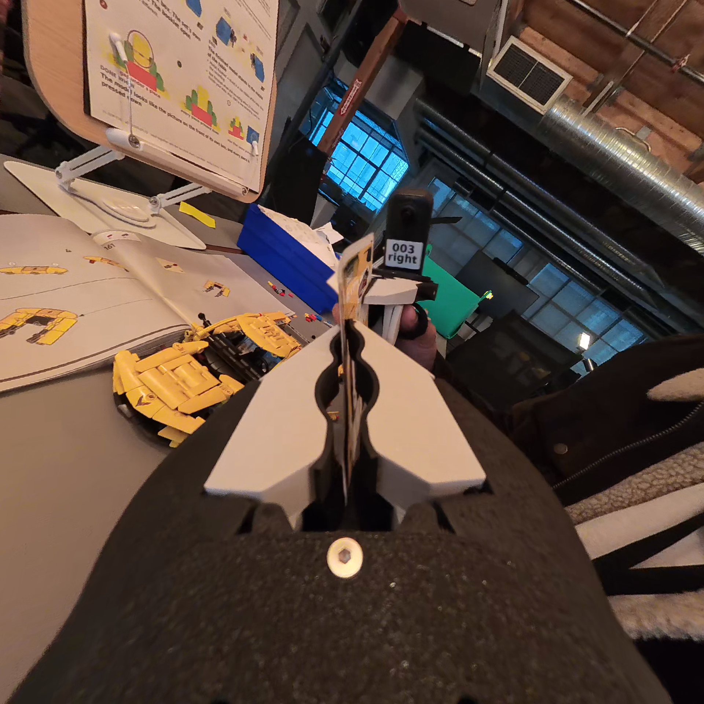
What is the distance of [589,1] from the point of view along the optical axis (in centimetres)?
254.5

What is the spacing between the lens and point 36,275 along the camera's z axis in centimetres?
26.6

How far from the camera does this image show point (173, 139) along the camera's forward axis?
38.9 centimetres

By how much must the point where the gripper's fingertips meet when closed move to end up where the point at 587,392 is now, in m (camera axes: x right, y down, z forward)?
(0.272, 0.062, 0.188)

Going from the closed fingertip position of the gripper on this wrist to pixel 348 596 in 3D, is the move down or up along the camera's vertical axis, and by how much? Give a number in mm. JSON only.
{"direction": "down", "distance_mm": 52}

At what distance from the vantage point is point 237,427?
78 mm

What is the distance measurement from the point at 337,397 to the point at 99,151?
17.73 inches

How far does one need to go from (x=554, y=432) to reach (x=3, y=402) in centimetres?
48.9

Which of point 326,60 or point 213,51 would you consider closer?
point 213,51

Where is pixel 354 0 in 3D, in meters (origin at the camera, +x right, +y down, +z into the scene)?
(0.026, -4.455, 3.740)

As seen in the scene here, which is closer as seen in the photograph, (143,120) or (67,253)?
(67,253)

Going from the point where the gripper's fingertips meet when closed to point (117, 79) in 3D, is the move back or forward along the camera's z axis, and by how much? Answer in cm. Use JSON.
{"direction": "forward", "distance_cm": 16.6}

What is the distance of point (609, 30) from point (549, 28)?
646 mm

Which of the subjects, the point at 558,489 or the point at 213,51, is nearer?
the point at 558,489

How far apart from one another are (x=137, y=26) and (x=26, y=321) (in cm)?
34.2

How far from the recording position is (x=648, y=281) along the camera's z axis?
4.48 m

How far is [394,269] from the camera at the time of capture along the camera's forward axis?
1.093ft

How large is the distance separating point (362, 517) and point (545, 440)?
0.768 feet

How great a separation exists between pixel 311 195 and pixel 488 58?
1.19m

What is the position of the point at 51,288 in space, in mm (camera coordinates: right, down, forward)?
(-271, -57, 266)

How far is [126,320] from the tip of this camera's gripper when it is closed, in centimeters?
25.1

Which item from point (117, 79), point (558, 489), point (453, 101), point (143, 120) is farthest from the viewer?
point (453, 101)

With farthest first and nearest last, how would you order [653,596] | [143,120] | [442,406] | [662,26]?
[662,26]
[143,120]
[653,596]
[442,406]

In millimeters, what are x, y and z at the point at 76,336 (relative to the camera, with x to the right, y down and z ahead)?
(-233, -14, 250)

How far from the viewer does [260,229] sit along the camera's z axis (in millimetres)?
664

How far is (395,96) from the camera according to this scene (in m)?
4.89

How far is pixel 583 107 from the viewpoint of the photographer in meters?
2.78
